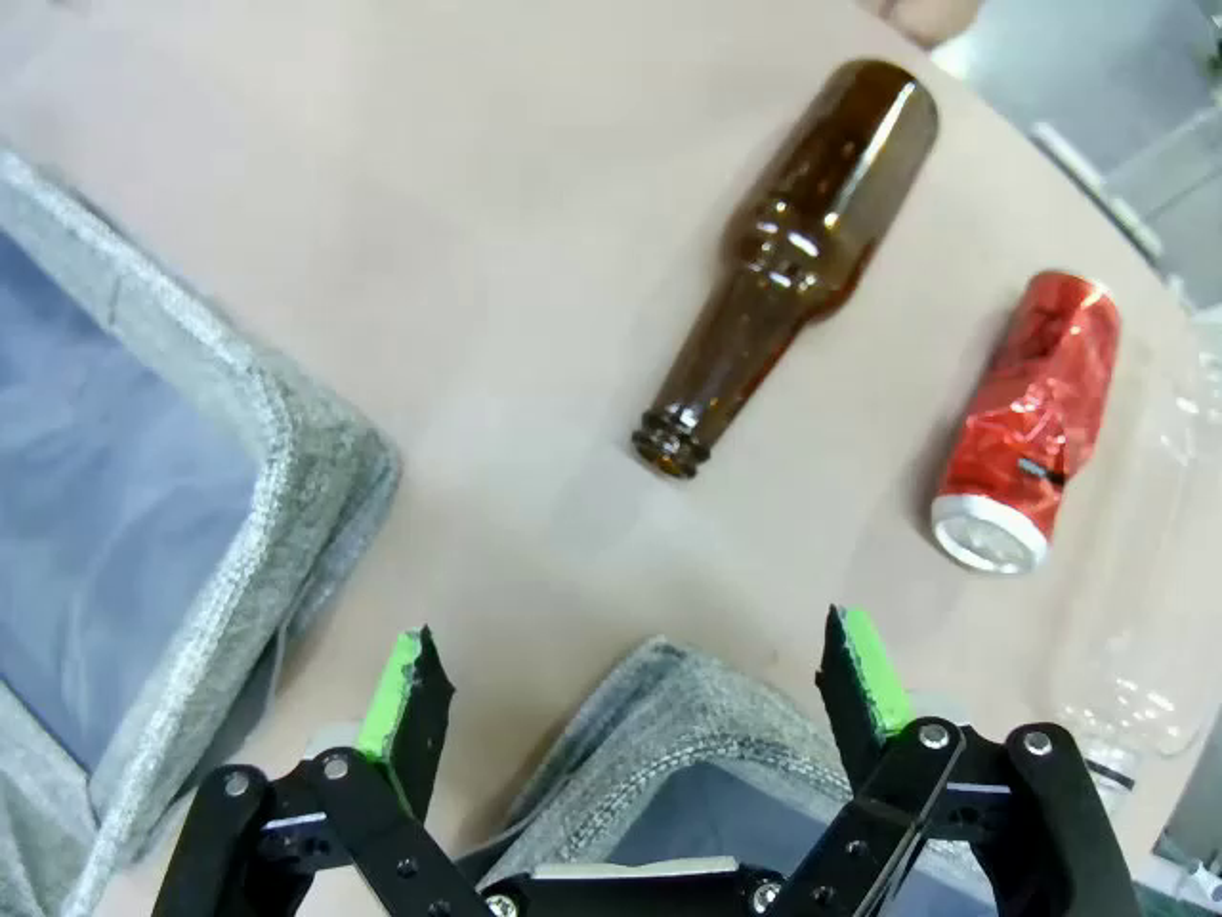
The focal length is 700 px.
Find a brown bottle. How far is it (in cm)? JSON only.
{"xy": [793, 260], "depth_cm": 22.6}
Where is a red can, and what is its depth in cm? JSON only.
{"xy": [1024, 421], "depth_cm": 23.3}
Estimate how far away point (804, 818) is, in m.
0.25
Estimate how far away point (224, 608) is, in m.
0.14
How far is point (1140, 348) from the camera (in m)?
0.30
